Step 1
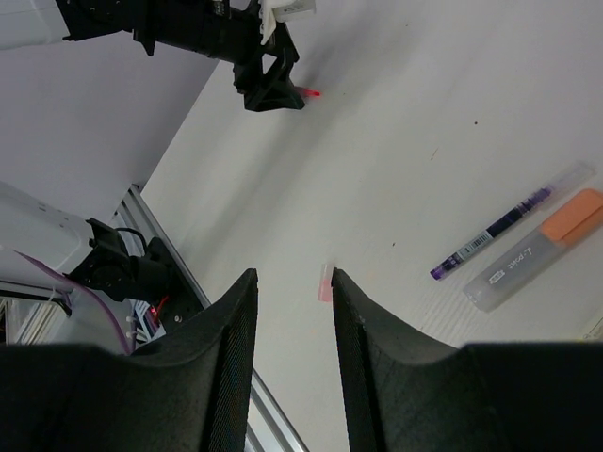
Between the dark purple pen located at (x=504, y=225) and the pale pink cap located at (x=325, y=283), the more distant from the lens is the pale pink cap.
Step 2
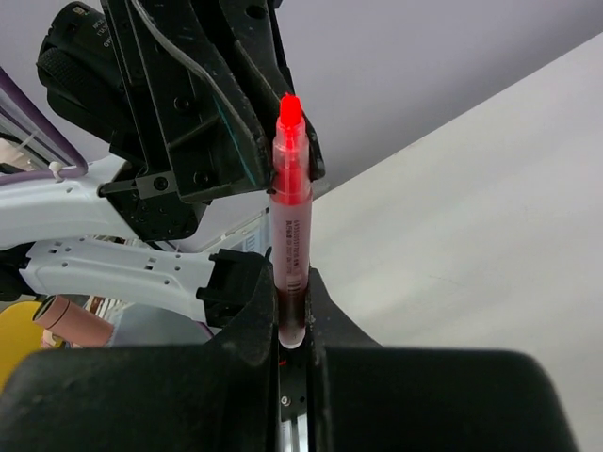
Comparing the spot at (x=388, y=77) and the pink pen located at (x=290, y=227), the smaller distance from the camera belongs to the pink pen located at (x=290, y=227).
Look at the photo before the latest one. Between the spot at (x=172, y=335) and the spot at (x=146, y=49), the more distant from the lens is the spot at (x=146, y=49).
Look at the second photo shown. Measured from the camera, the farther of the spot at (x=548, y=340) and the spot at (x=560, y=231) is the spot at (x=560, y=231).
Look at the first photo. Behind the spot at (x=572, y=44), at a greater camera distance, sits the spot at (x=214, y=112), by 34.9 centimetres.
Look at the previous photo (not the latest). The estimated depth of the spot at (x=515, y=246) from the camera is 28.1 centimetres.
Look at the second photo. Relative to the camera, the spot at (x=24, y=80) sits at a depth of 51.9 centimetres.
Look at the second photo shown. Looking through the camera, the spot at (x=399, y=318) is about 41.1 centimetres away.
